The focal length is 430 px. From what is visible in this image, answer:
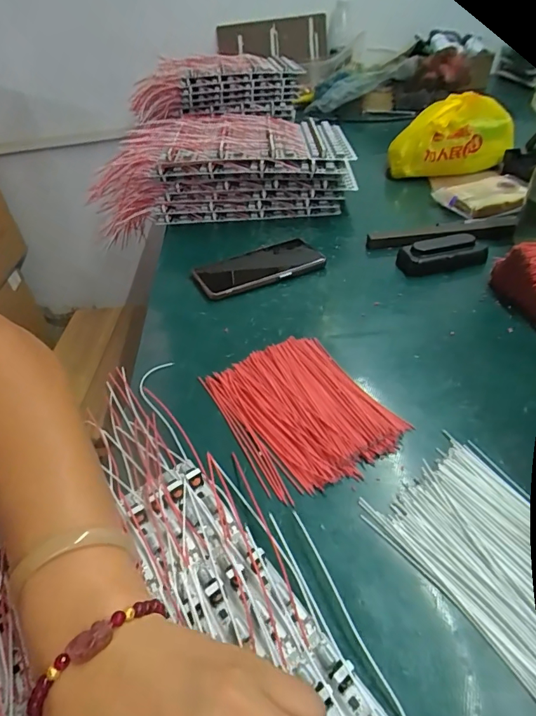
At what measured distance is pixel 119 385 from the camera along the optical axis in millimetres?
406

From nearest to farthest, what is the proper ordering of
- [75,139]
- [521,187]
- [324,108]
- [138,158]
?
[521,187]
[138,158]
[324,108]
[75,139]

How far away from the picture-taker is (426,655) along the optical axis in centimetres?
23.5

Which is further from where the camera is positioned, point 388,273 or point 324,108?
point 324,108

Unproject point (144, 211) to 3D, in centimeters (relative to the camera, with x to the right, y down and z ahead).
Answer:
(-20.3, -24.0, 70.6)

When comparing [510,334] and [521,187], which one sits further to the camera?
[521,187]

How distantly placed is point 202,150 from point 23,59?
818 mm

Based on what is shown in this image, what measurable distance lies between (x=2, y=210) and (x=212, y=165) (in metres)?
1.046

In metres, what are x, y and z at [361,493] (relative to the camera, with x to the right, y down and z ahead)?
(0.068, 0.099, 0.314)

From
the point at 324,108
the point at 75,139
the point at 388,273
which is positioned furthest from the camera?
the point at 75,139

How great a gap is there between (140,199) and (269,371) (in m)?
0.462

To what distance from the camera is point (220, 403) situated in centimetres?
38.4

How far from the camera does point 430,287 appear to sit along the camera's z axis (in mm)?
518

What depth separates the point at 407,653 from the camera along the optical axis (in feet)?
0.778

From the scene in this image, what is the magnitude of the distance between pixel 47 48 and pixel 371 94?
0.805 metres

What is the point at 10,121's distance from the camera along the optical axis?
4.073ft

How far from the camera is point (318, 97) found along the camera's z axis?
1072 mm

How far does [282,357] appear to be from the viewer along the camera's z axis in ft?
1.368

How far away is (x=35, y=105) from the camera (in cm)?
119.7

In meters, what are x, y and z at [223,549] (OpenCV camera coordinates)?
(-0.029, 0.126, 0.285)

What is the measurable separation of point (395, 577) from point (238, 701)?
5.60 inches

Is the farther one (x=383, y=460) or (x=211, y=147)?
(x=211, y=147)

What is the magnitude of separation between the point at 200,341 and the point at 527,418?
1.031 ft
